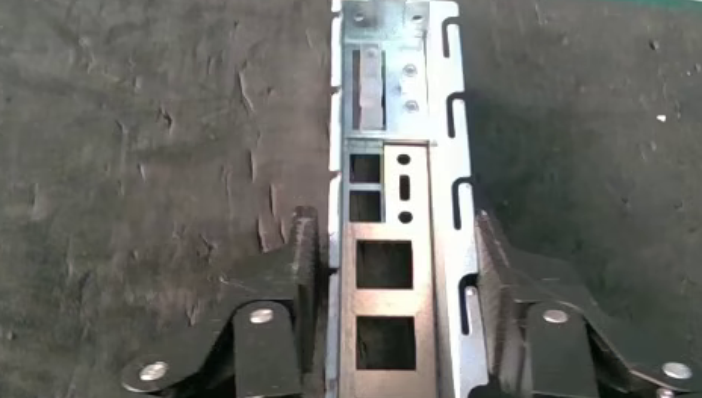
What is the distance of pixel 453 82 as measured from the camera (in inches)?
7.02

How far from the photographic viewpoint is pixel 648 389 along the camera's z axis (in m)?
0.102

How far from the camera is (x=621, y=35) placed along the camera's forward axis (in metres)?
0.242

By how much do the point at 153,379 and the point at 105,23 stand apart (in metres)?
0.114

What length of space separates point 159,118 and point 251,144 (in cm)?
2.5

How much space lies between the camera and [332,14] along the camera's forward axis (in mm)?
206

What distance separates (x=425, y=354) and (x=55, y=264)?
3.43 inches

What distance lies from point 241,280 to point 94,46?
0.281ft

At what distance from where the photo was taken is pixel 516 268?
0.135 metres

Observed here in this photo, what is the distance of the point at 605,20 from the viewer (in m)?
0.243

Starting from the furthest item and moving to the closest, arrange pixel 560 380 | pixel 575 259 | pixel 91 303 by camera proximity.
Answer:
1. pixel 575 259
2. pixel 91 303
3. pixel 560 380

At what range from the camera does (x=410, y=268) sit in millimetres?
166

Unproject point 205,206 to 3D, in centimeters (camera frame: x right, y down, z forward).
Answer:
(-3.7, 0.2, 16.6)

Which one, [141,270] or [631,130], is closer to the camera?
[141,270]

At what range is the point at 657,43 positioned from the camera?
24.6cm

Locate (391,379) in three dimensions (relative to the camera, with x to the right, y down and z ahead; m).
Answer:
(0.009, 0.041, 0.148)

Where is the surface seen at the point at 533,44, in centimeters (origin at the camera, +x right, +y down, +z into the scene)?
(6.2, -5.3, 22.7)

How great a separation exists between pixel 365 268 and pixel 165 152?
0.193 feet

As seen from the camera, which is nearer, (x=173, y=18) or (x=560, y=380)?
(x=560, y=380)

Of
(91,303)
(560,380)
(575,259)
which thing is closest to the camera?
(560,380)

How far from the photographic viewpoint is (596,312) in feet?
0.396
